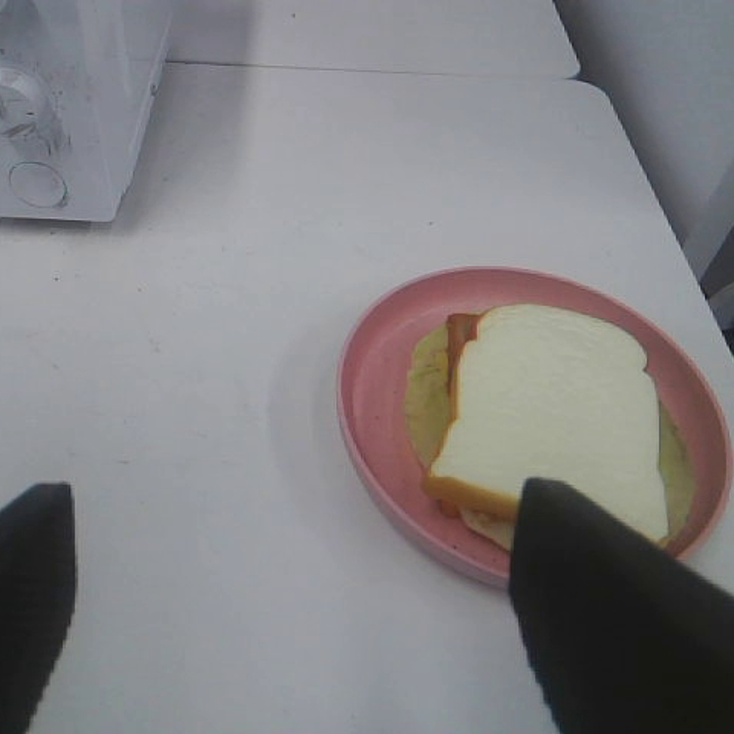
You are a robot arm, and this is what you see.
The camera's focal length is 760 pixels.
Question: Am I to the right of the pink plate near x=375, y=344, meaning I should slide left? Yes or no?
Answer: no

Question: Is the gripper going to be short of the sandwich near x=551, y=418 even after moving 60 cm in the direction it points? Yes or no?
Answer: no

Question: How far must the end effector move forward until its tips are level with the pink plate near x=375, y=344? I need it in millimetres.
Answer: I'd say 321 mm.

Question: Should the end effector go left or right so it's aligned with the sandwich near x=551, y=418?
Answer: Going by the photo, right.

